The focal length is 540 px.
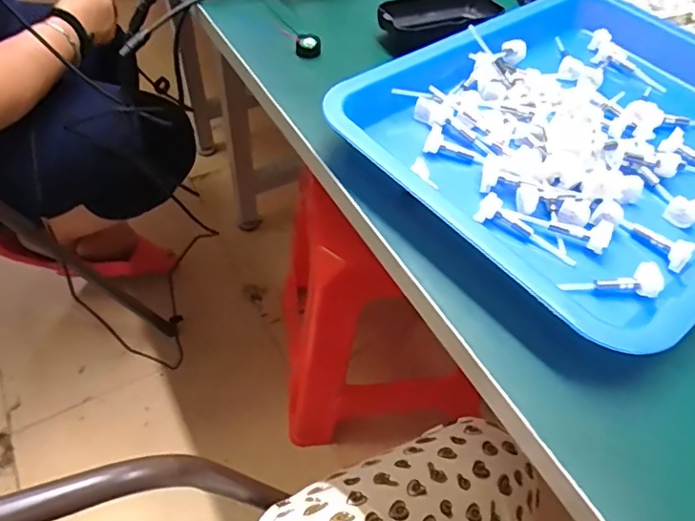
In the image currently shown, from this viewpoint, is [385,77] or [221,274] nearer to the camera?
[385,77]

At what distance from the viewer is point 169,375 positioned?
1.094 metres

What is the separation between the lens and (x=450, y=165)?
381mm

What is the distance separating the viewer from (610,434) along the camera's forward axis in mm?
284

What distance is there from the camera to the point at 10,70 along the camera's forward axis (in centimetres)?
60.9

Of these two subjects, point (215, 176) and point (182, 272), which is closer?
point (182, 272)

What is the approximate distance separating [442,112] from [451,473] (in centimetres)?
31.9

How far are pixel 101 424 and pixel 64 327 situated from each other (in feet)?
0.807

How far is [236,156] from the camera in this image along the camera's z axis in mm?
1212

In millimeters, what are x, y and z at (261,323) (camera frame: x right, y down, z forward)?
(-186, 135, 1166)

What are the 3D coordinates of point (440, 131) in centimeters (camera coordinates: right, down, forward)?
(6.5, -9.1, 37.9)

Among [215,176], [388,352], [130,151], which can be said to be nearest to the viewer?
[130,151]

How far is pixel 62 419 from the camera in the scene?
1044mm

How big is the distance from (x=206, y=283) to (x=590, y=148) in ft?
3.186

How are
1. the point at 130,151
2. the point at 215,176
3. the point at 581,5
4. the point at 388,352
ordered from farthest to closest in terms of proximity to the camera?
1. the point at 215,176
2. the point at 388,352
3. the point at 130,151
4. the point at 581,5

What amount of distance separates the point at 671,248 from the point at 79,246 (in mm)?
1079

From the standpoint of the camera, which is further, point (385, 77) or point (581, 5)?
point (581, 5)

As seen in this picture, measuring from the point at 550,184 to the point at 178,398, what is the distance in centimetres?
92.4

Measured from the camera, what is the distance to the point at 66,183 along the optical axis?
2.579ft

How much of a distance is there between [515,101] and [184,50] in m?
1.064

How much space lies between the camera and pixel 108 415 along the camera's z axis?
3.414 ft

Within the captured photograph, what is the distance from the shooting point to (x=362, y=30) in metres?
0.497

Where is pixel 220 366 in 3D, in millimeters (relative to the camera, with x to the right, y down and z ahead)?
(-263, 220, 1117)
